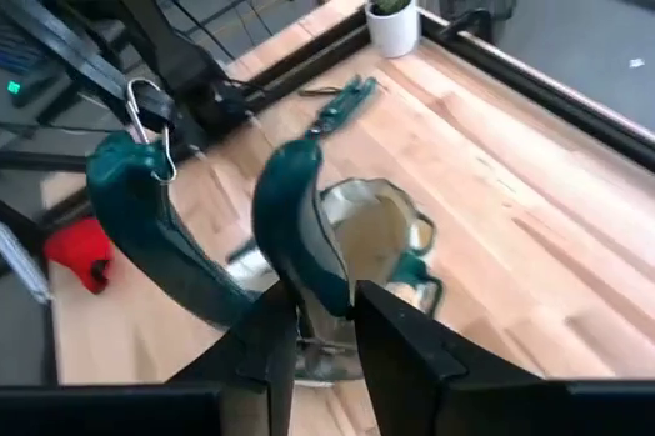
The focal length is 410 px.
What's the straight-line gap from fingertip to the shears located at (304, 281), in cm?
1.8

